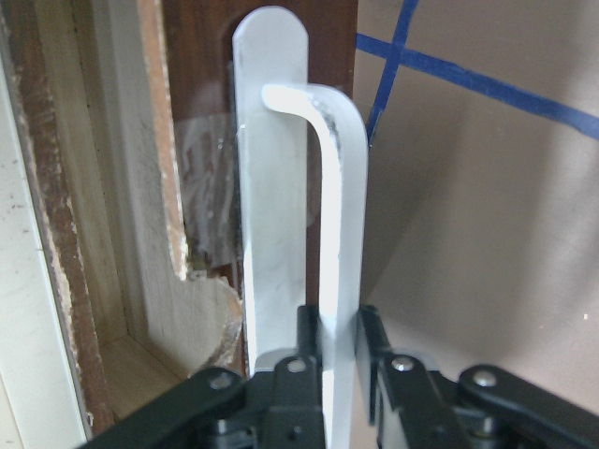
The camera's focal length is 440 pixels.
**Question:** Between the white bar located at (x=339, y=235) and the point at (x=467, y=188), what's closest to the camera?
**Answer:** the white bar located at (x=339, y=235)

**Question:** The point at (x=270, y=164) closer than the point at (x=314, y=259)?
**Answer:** yep

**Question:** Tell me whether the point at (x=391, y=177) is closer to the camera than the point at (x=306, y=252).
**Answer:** nope

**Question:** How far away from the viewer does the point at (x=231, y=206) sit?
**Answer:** 145mm

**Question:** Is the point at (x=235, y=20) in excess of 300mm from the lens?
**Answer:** nope

